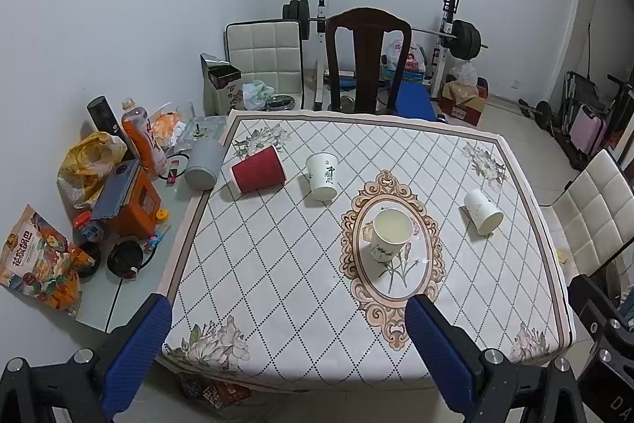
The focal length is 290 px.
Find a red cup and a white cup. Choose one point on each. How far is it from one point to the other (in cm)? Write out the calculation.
Red cup: at (257, 175), depth ≈ 58.6 cm
White cup: at (391, 236), depth ≈ 44.0 cm
Gap across the image ≈ 25.7 cm
Depth gap = 58.6 − 44.0 = 14.6 cm
Total distance = √(gap across the image² + depth gap²) = √(25.7² + 14.6²) = 29.6 cm
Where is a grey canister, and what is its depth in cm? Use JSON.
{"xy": [204, 162], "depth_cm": 60.1}
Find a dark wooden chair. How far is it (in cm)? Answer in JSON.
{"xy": [368, 56], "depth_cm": 115.7}
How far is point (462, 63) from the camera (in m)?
1.671
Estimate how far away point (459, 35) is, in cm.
148.0
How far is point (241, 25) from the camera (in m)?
1.229
